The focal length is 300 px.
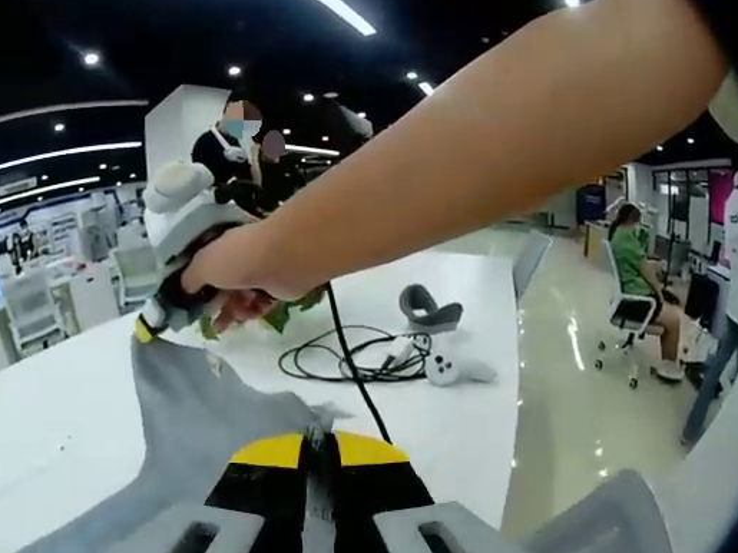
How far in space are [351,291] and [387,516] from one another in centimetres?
99.3

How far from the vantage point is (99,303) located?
1790 mm

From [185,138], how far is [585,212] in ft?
25.01

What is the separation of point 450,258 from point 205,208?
1420mm

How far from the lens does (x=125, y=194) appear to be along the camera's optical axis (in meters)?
4.75

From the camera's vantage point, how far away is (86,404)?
1.217ft

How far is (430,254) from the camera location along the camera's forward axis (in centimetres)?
162.7

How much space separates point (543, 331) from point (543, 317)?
33.9cm

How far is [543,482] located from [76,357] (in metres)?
1.90

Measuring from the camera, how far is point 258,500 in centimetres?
6.0

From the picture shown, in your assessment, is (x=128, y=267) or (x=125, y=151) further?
(x=125, y=151)

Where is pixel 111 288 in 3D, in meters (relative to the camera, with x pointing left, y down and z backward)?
(2.177, 0.068, -1.889)

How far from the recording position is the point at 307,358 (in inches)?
24.11

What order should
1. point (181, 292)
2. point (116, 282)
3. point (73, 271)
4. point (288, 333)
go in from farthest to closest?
point (116, 282) > point (73, 271) > point (288, 333) > point (181, 292)

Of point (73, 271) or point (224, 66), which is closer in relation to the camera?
point (73, 271)

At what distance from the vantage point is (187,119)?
8.319 ft

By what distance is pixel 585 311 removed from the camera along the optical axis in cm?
269.1

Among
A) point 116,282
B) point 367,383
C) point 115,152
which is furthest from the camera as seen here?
point 115,152

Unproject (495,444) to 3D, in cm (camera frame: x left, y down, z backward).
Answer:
(-18.7, 23.4, -35.8)

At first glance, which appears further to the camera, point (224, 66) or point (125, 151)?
point (125, 151)

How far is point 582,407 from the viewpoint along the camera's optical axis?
1418mm

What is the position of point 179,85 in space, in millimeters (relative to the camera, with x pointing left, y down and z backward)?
(2265, -2483, -2693)

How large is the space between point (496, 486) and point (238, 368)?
52.6cm
